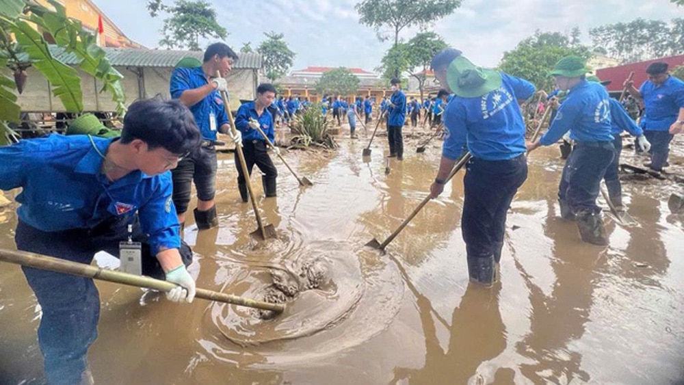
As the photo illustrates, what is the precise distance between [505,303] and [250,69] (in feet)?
40.8

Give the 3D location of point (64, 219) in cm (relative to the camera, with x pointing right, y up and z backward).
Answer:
(-119, -12, -154)

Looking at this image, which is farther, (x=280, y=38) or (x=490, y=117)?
(x=280, y=38)

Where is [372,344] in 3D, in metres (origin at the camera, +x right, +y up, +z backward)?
(0.18, -0.91, -2.12)

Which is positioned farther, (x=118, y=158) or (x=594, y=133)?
(x=594, y=133)

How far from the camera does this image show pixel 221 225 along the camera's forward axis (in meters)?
4.18

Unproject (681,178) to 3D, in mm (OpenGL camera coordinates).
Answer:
(5523, 222, -5809)

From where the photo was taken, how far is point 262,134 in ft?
15.5

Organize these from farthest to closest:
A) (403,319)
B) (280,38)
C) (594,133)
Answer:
(280,38) > (594,133) > (403,319)

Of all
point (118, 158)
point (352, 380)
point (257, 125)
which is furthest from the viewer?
point (257, 125)

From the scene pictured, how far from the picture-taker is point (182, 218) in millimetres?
3502

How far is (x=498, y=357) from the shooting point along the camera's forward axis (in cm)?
202

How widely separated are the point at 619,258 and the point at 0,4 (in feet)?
14.6

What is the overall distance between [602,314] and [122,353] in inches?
119

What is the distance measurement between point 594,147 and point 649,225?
52.2 inches

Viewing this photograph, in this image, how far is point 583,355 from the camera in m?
2.02

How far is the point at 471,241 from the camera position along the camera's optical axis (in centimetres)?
275

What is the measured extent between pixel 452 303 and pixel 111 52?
14587 millimetres

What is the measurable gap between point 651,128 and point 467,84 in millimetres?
4920

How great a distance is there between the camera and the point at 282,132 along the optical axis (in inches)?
555

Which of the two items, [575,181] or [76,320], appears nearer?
[76,320]

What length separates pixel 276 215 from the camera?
4594 millimetres

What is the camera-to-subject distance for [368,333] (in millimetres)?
2236
